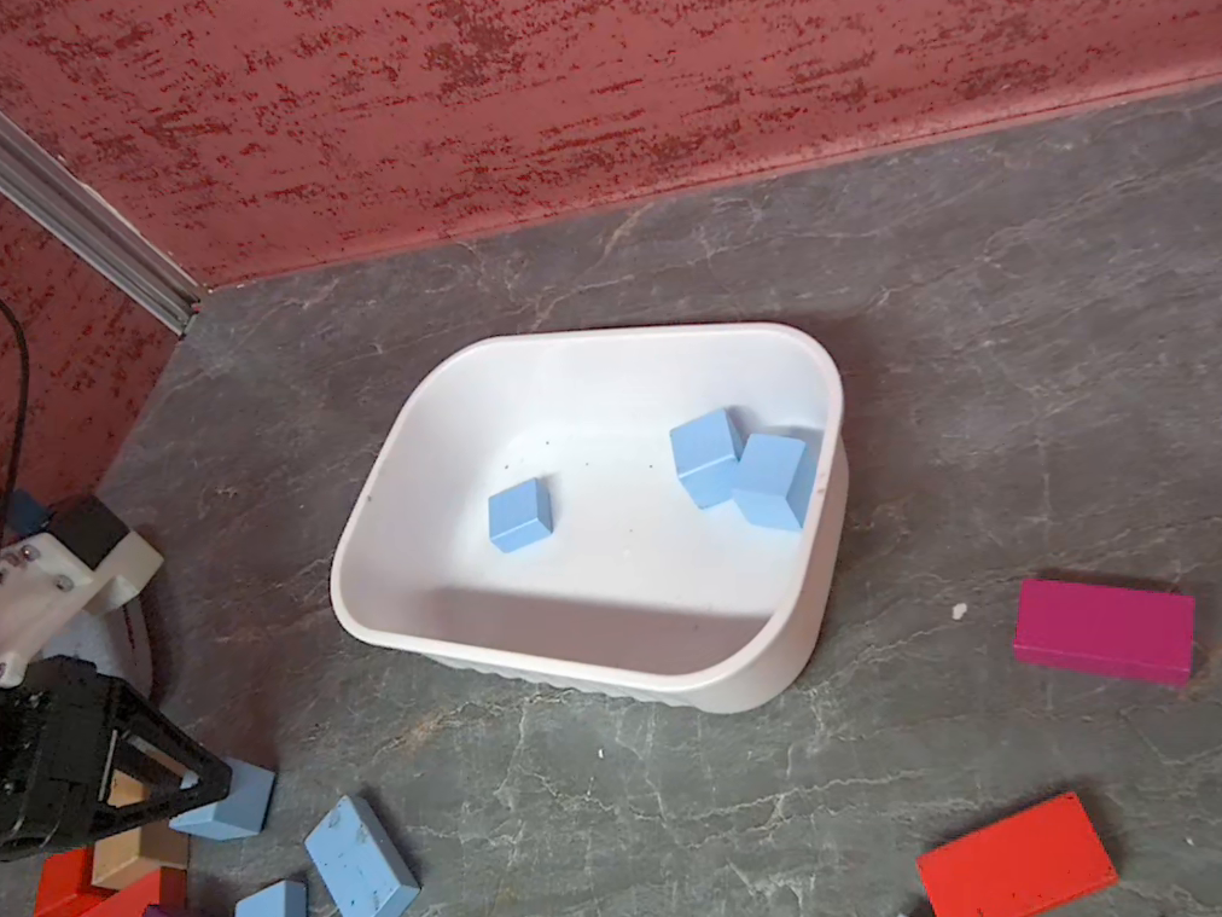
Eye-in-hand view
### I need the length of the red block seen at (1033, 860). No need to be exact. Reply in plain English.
About 6 centimetres.

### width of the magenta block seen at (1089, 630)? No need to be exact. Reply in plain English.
Around 3 centimetres, I'd say.

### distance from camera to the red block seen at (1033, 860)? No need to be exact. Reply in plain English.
The camera is 28 centimetres from the red block seen at (1033, 860).

